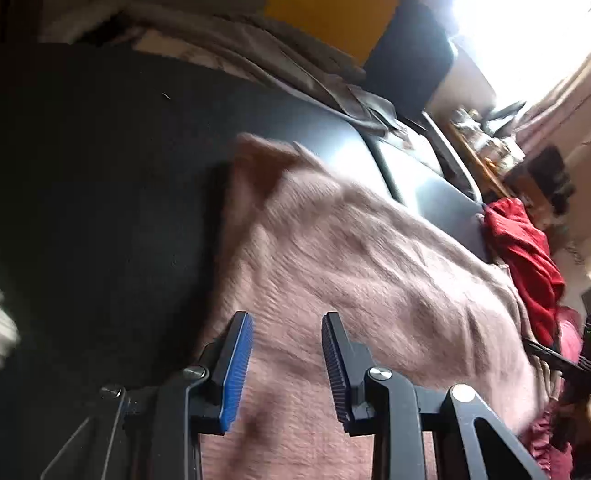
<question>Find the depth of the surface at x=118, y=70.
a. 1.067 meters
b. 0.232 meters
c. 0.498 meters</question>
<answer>b</answer>
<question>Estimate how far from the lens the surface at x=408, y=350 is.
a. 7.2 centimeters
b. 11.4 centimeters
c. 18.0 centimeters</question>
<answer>c</answer>
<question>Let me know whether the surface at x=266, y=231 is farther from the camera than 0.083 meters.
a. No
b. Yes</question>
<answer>b</answer>
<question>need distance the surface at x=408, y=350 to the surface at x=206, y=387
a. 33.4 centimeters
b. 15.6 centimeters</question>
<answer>b</answer>
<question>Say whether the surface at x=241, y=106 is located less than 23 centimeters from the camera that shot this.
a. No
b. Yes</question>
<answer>a</answer>
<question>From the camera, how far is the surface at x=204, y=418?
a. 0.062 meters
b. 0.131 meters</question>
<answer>a</answer>
